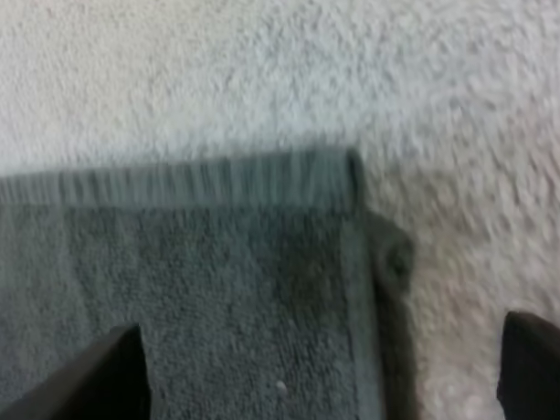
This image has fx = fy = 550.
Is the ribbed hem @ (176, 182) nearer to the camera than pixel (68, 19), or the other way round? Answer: the ribbed hem @ (176, 182)
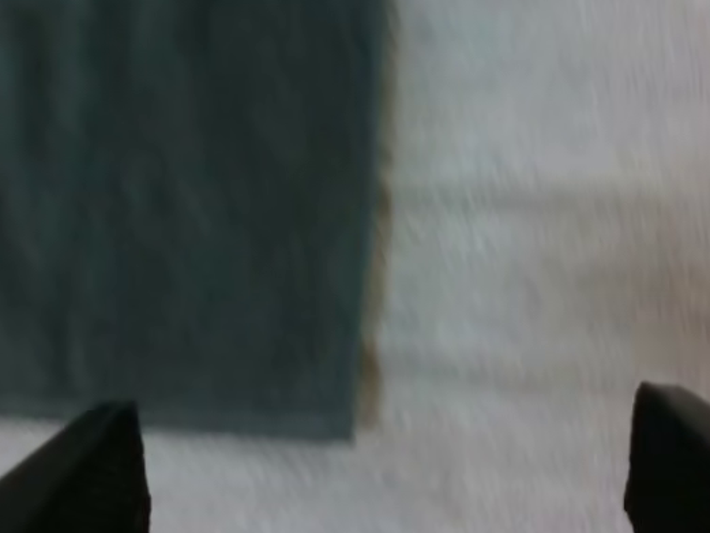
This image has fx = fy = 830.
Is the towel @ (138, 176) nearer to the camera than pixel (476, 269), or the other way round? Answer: pixel (476, 269)
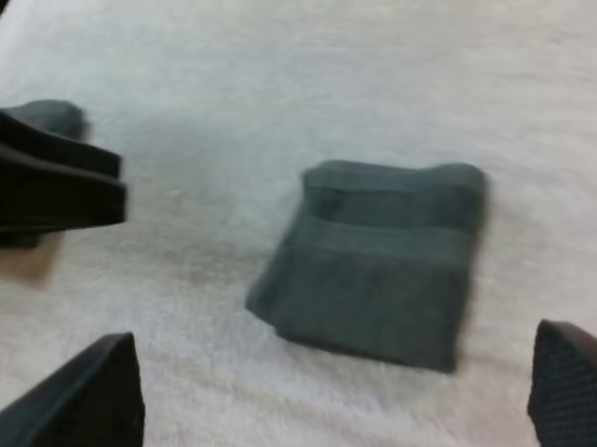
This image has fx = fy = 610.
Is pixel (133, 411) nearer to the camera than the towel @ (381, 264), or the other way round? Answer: pixel (133, 411)
